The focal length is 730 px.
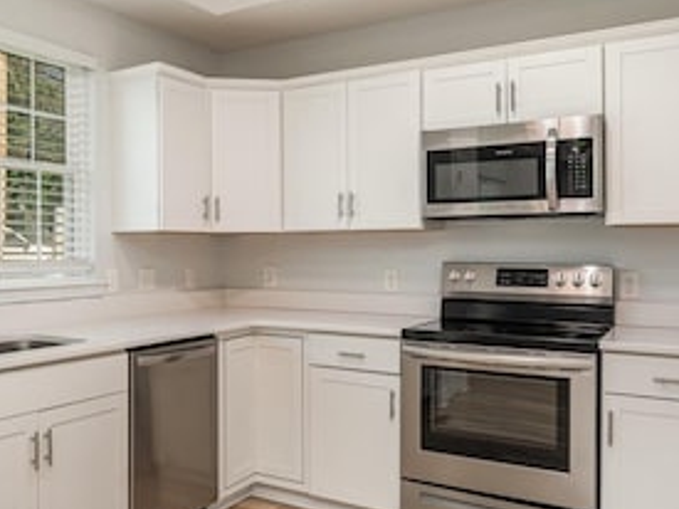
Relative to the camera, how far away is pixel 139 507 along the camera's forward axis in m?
2.98

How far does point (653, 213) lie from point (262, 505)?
7.46 ft

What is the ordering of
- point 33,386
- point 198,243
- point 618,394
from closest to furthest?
point 33,386 → point 618,394 → point 198,243

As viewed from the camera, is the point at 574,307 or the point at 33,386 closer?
the point at 33,386

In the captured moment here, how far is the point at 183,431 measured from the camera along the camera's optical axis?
323 cm

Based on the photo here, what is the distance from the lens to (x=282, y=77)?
178 inches

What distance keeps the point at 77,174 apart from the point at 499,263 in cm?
219

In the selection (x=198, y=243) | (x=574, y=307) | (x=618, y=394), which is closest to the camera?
(x=618, y=394)

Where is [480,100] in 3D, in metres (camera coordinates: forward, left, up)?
(3.55, -0.63, 0.71)

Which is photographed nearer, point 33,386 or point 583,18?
point 33,386

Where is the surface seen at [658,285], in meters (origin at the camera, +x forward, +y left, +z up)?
(3.54, -1.40, -0.14)

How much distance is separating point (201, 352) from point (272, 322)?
19.5 inches

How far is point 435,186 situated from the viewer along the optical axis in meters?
3.63

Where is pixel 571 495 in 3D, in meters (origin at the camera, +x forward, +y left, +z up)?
(3.07, -0.90, -0.96)

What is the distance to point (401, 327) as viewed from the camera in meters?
3.58

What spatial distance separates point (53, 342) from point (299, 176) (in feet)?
5.42

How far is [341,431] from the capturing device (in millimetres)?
3559

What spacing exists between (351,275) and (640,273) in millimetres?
1454

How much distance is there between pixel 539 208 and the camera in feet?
11.1

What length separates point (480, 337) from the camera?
3261 mm

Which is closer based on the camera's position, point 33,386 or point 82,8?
point 33,386

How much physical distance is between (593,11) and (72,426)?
3029mm

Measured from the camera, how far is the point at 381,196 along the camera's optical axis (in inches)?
150
